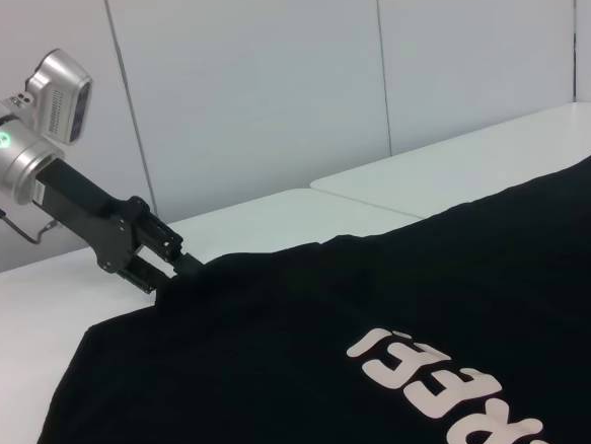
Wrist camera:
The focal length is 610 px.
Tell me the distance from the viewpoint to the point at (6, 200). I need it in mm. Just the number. 739
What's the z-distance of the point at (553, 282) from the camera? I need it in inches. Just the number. 18.8
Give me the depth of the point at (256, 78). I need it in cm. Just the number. 85.2
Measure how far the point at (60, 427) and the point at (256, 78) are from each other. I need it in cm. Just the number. 58.0
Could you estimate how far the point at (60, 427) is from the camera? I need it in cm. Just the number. 38.0
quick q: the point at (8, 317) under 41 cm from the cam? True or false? False
